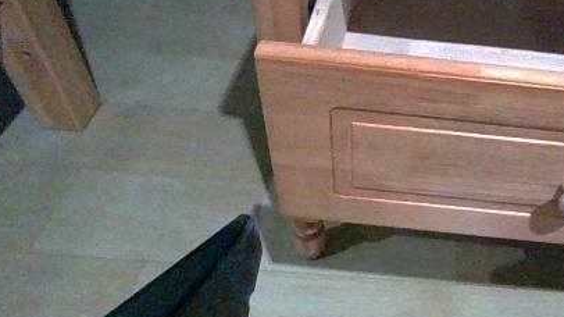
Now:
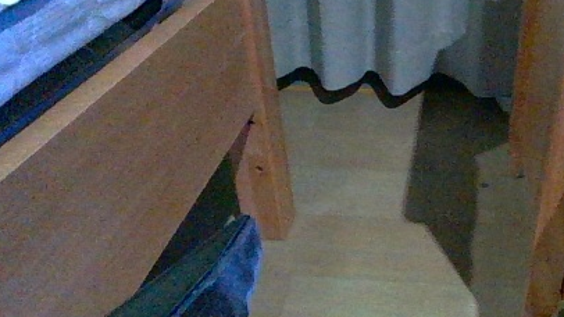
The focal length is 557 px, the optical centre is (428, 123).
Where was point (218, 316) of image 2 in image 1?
on the gripper
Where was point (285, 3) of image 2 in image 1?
out of view
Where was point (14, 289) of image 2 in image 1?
out of view
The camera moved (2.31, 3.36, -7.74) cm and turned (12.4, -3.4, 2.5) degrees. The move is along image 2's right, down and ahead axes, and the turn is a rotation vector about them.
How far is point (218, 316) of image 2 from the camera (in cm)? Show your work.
Match in image 1: it moves with the camera, so can't triangulate
Depth by eye ≈ 8.4 cm
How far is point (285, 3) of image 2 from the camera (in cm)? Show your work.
Match in image 1: out of view, so can't triangulate
Depth by eye ≈ 107.7 cm
